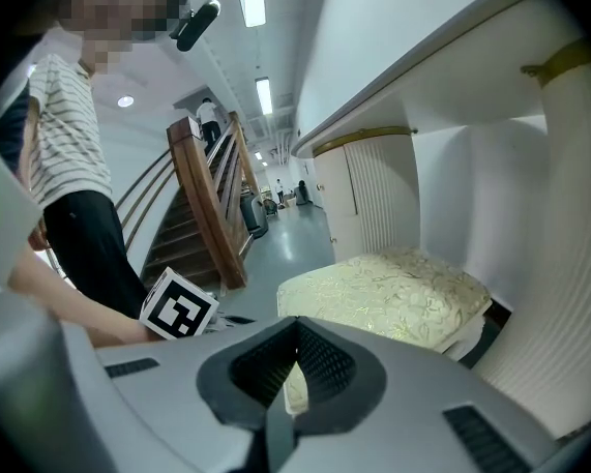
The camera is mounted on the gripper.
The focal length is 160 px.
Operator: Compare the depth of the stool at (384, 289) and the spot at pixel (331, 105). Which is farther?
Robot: The spot at pixel (331, 105).
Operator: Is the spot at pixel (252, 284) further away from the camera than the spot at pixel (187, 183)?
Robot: Yes.
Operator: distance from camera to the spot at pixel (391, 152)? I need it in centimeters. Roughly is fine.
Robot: 43 centimeters.
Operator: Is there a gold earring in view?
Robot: No.
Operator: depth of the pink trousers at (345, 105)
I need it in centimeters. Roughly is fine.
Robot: No pink trousers visible.
